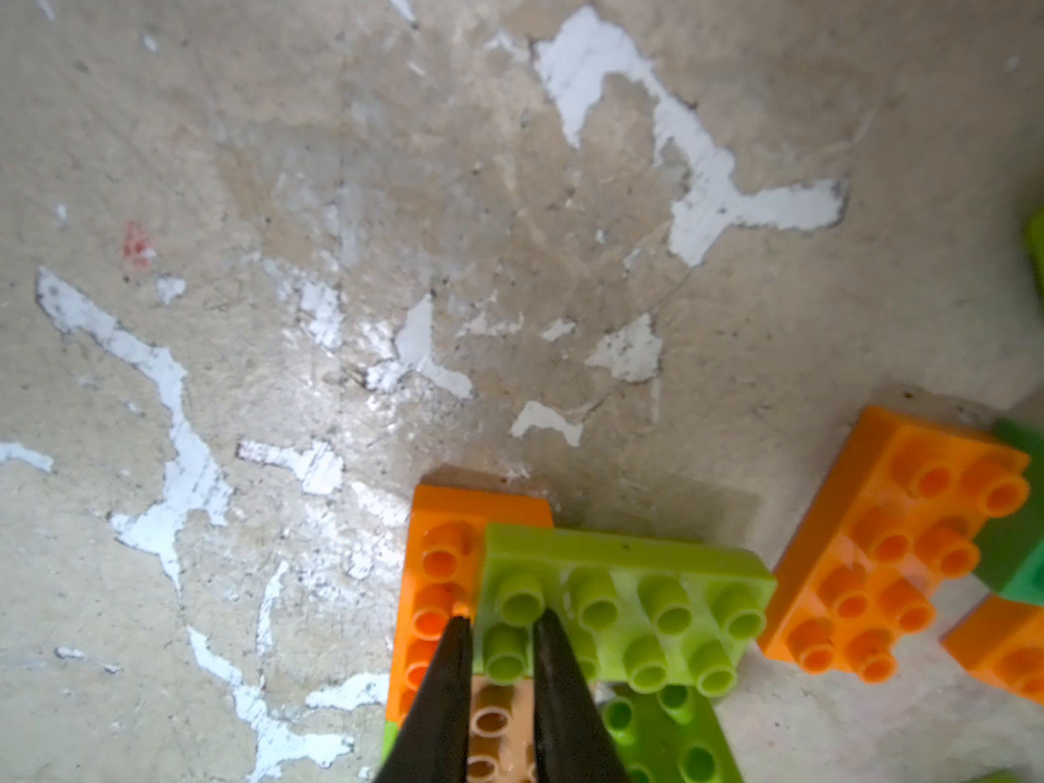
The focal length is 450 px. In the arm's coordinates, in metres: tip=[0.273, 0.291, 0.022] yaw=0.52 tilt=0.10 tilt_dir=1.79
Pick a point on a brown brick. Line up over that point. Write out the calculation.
Brown brick: at (488, 724)
Spot straight below the gripper: (501, 638)
Offset right in the image ~ -0.003 m
Offset up in the image ~ -0.024 m
Image right, in the arm's axes = (cos(yaw), sin(yaw)) = (cos(0.52), sin(0.52)) = (0.868, 0.497)
Image up, in the arm's axes = (-sin(yaw), cos(yaw)) = (-0.497, 0.868)
Move = offset right * image right + offset up * image up = -0.003 * (0.868, 0.497) + (-0.024) * (-0.497, 0.868) = (0.009, -0.022) m
New position = tip + move = (0.273, 0.291) + (0.009, -0.022) = (0.282, 0.269) m
Length of the move = sqrt(0.009**2 + (-0.022)**2) = 0.024 m
Lined up before the move (within 0.02 m)? 0.024 >= 0.02, so no
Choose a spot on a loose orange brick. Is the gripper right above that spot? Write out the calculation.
Loose orange brick: at (892, 546)
Spot straight below the gripper: (501, 638)
Offset right in the image ~ 0.086 m
Offset up in the image ~ 0.014 m
Image right, in the arm's axes = (cos(yaw), sin(yaw)) = (cos(0.52), sin(0.52)) = (0.868, 0.497)
Image up, in the arm's axes = (-sin(yaw), cos(yaw)) = (-0.497, 0.868)
Move = offset right * image right + offset up * image up = 0.086 * (0.868, 0.497) + 0.014 * (-0.497, 0.868) = (0.068, 0.055) m
New position = tip + move = (0.273, 0.291) + (0.068, 0.055) = (0.341, 0.346) m
Length of the move = sqrt(0.068**2 + 0.055**2) = 0.087 m
Lined up (within 0.02 m)? 0.087 >= 0.02, so no
